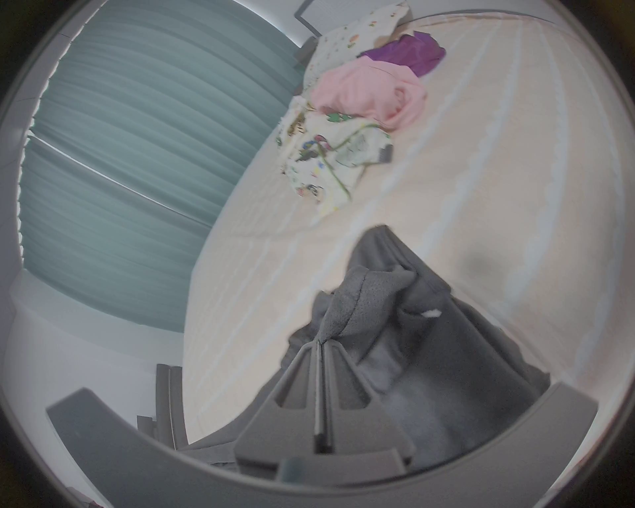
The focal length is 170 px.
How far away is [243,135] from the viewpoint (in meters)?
1.122

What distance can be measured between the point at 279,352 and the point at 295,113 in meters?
0.406

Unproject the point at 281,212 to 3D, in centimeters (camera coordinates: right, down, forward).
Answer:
(-7.1, -8.7, 34.2)

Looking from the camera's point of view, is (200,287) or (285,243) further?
(200,287)

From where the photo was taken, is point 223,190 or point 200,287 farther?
point 223,190

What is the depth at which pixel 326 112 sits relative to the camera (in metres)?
0.222

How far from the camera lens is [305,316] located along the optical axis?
0.200 meters

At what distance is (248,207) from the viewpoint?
543 millimetres

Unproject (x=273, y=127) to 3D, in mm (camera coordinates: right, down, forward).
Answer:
(-357, -1040, 1188)

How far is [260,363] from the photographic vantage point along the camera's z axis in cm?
22.7

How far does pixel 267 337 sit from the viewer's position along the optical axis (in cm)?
23.7

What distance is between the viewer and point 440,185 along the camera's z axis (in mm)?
136

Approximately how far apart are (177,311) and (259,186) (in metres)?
2.042

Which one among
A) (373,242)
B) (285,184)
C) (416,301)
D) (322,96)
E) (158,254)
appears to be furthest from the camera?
(158,254)

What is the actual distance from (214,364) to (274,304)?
0.293 meters

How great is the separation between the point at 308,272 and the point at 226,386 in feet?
1.023

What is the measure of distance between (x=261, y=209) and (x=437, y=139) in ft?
1.323

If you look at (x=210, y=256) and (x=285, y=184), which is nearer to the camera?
(x=285, y=184)

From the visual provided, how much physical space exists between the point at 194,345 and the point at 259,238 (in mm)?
545

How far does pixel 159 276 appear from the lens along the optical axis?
1346 mm

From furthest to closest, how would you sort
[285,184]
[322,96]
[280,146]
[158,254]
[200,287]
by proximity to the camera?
1. [158,254]
2. [200,287]
3. [285,184]
4. [280,146]
5. [322,96]

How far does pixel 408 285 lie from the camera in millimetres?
119

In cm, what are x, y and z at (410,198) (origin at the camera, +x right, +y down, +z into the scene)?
(9.4, -5.6, 15.5)
